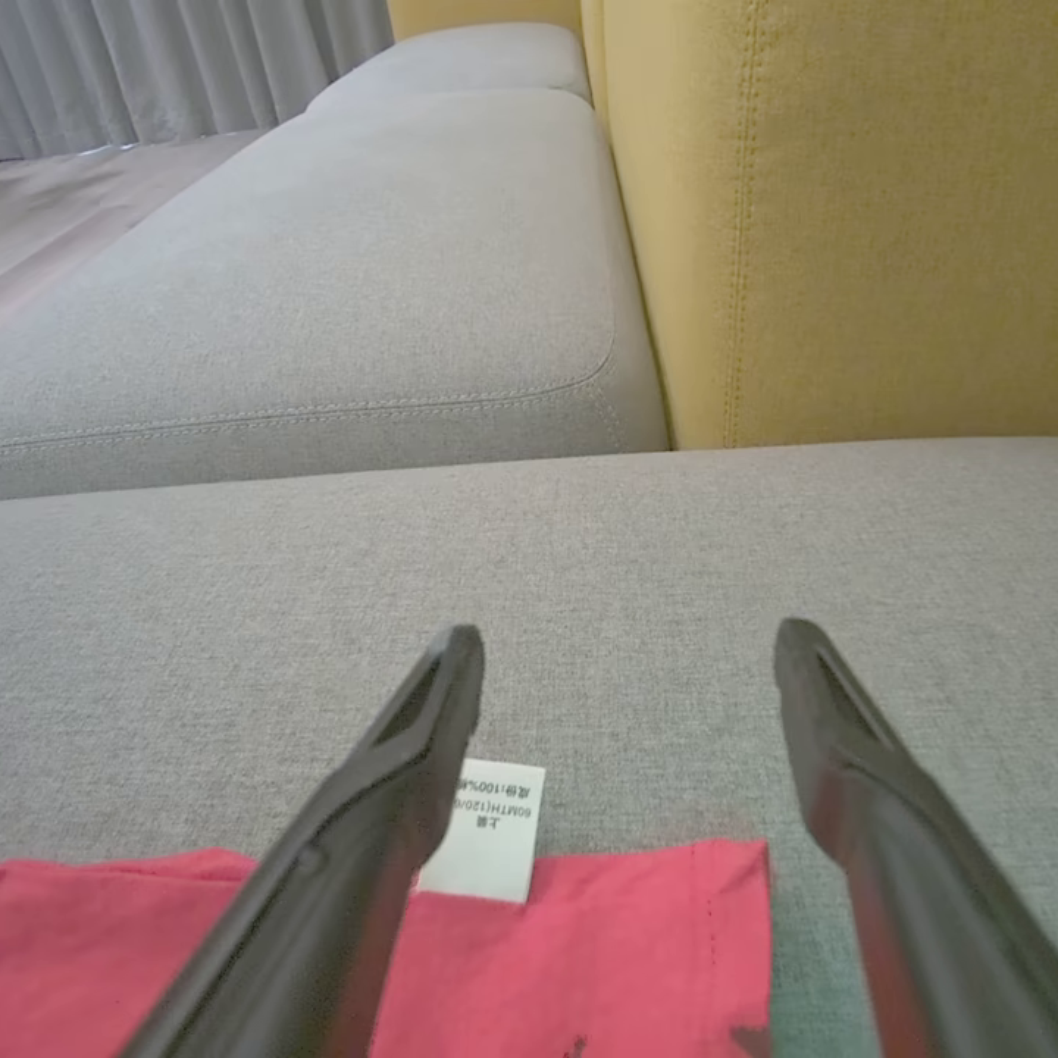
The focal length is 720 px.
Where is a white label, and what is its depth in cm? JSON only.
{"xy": [484, 829], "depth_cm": 17.4}
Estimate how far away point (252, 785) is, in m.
0.20
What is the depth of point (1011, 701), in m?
0.22
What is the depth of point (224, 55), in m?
2.89
